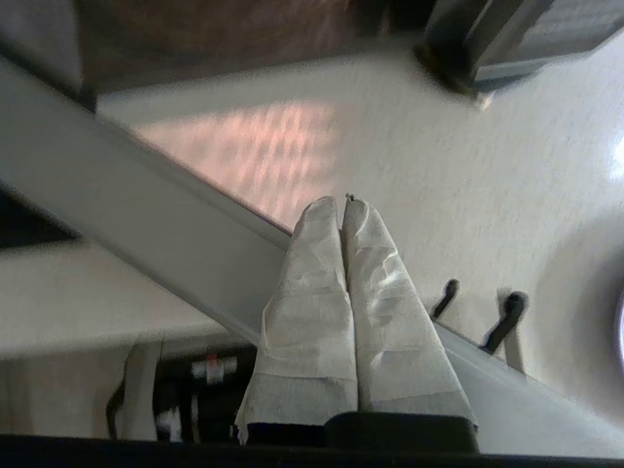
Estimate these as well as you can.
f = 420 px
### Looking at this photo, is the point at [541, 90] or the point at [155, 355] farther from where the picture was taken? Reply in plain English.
Comparing the point at [155, 355] and the point at [541, 90], the more distant object is the point at [155, 355].

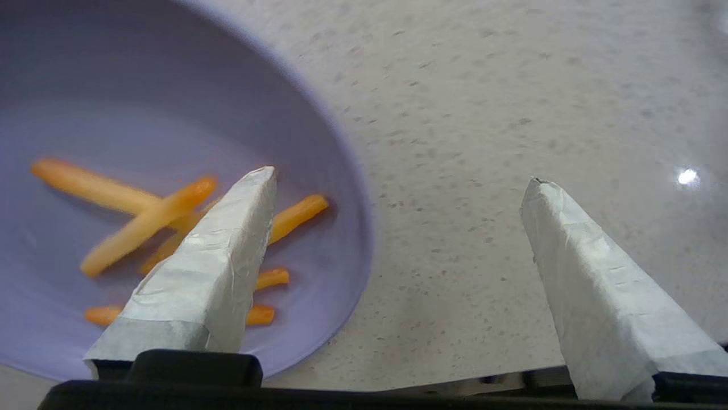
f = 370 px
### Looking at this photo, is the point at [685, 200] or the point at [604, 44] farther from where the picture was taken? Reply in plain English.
Comparing the point at [604, 44] and the point at [685, 200], the more distant object is the point at [685, 200].

